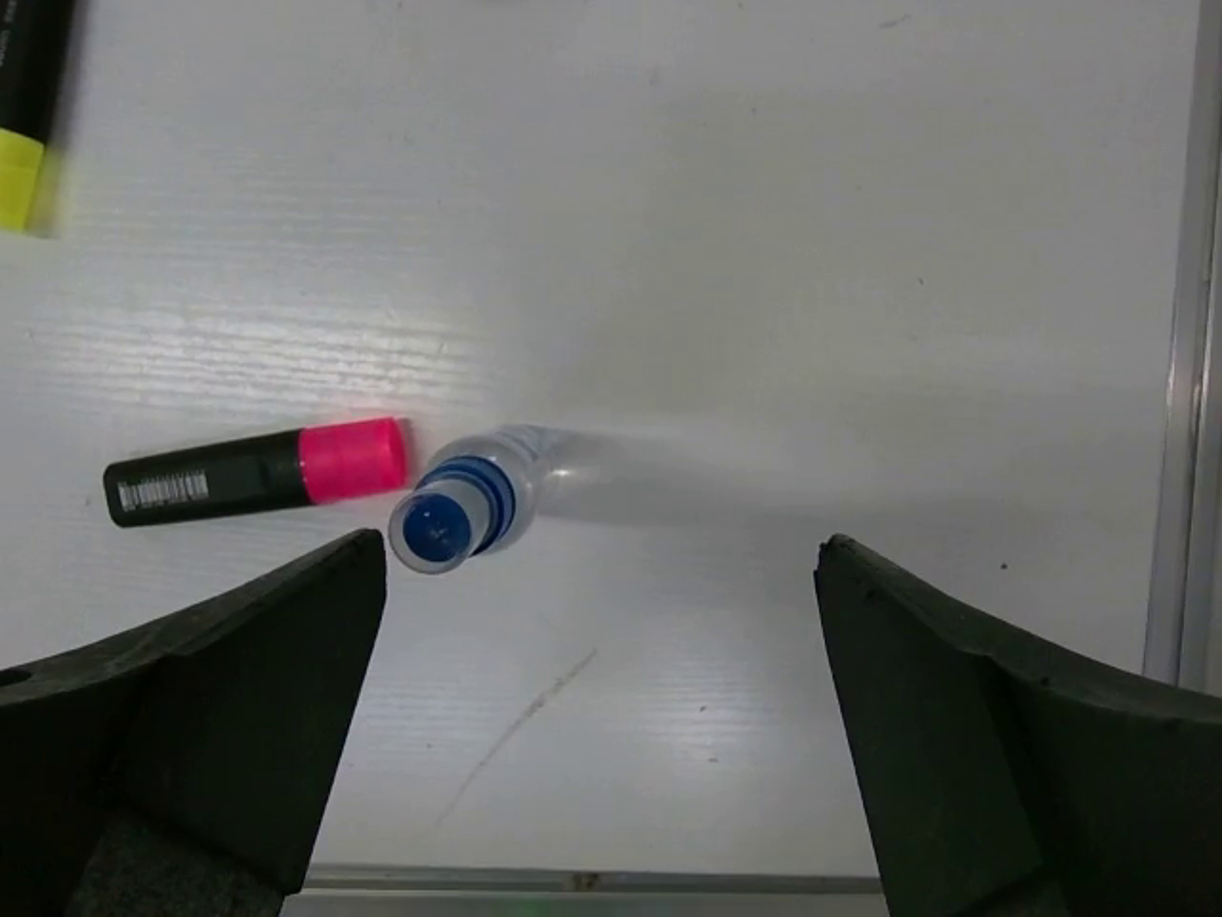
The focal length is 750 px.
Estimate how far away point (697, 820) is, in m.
0.286
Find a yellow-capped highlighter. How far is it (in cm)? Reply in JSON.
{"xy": [41, 56], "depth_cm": 25.1}
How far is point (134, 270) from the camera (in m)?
0.266
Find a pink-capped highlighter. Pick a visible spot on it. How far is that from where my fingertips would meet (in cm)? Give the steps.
Where the fingertips would meet: pixel (598, 549), depth ≈ 14.9 cm
Pink-capped highlighter: pixel (337, 463), depth ≈ 25.6 cm
Ahead = object depth − fingertip depth = 25.6 − 14.9 = 10.7 cm
Right of the fingertips ≈ -9.4 cm
Down from the fingertips ≈ -1.6 cm
Distance = √(ahead² + right² + down²) = √(10.7² + (-9.4)² + (-1.6)²) = 14.3 cm
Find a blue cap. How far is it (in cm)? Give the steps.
Pixel: (434, 520)
Opposite edges: (437, 493), (437, 562)
Size in the image = 562 − 493 = 69 px
Actual size ≈ 1.4 cm
Distance = focal length × actual size ÷ size in the image = 750 × 1.4 ÷ 69 = 15.2 cm
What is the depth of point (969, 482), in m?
0.277
